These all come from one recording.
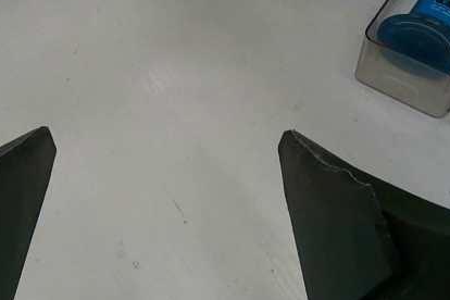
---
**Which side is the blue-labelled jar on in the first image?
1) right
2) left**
1

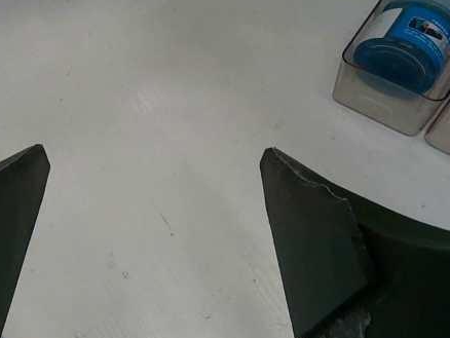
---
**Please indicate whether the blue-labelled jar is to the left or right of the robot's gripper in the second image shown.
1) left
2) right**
2

